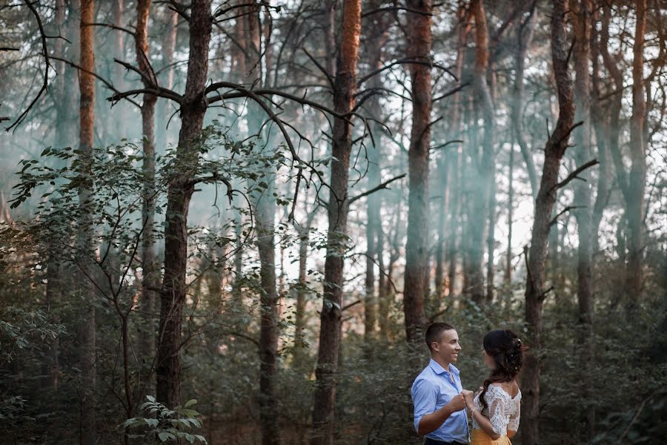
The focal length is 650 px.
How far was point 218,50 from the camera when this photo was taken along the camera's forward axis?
18609 millimetres

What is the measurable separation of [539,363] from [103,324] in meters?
6.62

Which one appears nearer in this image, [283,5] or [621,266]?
[283,5]

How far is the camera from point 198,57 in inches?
271

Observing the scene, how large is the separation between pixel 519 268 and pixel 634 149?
18.1 m

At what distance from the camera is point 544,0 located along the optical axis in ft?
63.1

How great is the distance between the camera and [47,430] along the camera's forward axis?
8.76 m

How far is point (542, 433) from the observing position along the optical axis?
11977 mm

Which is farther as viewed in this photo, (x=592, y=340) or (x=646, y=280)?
(x=646, y=280)

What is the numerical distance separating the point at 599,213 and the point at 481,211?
113 inches

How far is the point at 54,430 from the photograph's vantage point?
29.2 ft

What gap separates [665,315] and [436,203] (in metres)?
21.4

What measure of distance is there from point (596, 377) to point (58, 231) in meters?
8.64

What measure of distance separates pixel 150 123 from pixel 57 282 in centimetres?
350

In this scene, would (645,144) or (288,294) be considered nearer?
(288,294)

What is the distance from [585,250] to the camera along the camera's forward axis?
533 inches

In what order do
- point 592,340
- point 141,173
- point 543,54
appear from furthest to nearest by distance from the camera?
point 543,54 → point 592,340 → point 141,173

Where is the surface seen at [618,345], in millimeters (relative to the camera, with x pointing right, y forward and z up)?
(4916, 11289, -2129)

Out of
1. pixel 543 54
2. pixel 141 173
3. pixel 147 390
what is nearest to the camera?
pixel 141 173

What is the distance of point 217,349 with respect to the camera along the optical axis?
12453 millimetres

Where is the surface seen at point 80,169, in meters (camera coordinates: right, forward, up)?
(-2.40, 6.21, 0.50)

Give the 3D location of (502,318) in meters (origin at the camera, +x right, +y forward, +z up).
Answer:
(3.03, 11.74, -1.72)

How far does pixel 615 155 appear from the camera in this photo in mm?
16688
